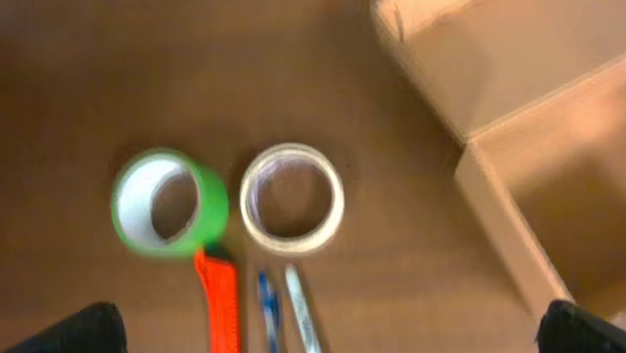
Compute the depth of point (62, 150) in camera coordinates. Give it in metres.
0.475
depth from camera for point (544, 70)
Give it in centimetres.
29.8
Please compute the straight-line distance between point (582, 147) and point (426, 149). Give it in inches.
5.2
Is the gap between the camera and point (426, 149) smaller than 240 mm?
Nope
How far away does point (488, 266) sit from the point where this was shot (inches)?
13.9
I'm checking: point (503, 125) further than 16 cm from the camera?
Yep
